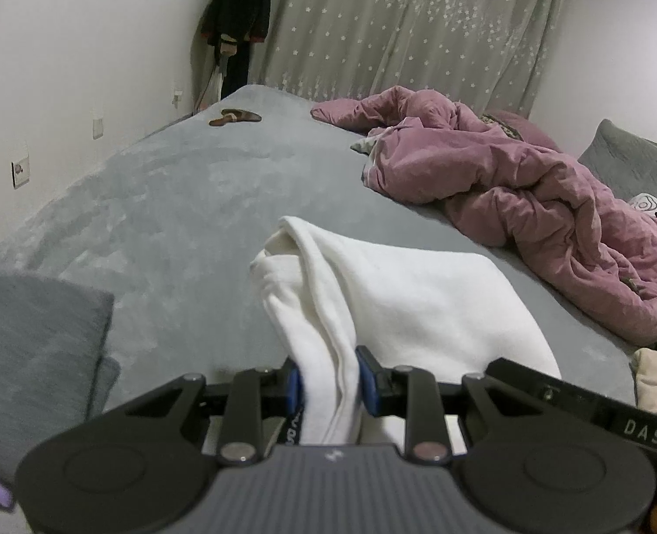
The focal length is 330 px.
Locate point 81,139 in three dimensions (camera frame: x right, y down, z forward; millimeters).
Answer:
(-1054, -554, 1006)

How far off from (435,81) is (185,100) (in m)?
1.926

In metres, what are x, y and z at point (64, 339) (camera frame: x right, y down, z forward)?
(-0.157, 0.041, 0.141)

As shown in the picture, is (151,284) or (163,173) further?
(163,173)

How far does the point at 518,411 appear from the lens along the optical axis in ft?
0.238

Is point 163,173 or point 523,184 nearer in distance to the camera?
point 163,173

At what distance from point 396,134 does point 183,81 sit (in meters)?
1.983

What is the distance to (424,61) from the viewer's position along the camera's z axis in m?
2.084

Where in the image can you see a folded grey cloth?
(34, 340)

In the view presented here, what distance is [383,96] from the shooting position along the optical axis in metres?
1.001

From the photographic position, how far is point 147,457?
5.1 cm

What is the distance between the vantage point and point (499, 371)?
14.7cm

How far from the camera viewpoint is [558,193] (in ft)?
1.526

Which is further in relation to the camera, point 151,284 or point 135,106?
point 135,106

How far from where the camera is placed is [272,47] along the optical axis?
6.587 feet

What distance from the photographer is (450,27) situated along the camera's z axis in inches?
74.84

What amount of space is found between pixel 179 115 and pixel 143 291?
7.423 feet

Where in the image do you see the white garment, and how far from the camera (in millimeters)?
(414, 301), 163 millimeters

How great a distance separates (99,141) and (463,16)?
2.628 meters
